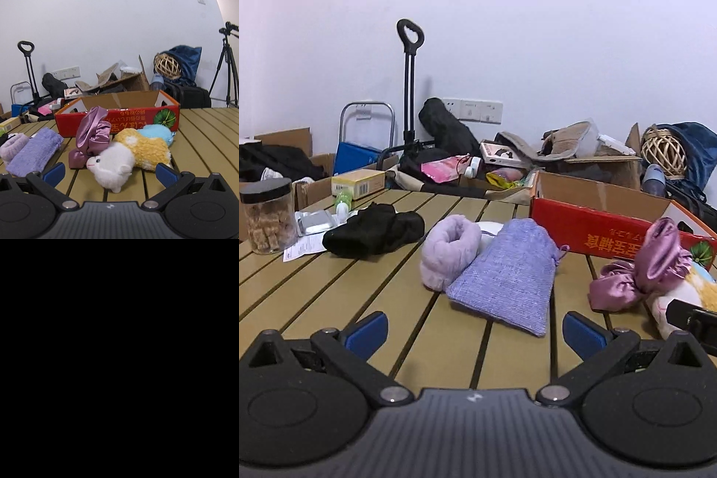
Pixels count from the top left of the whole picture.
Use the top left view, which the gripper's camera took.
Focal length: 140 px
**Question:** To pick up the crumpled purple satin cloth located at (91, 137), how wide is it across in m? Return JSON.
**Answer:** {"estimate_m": 0.054}

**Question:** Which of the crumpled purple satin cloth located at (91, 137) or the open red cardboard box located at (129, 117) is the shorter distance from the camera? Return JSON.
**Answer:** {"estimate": "crumpled purple satin cloth"}

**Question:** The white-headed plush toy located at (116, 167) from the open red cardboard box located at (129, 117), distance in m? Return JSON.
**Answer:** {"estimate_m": 0.177}

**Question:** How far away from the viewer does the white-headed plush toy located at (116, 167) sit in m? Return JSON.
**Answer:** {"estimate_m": 0.179}

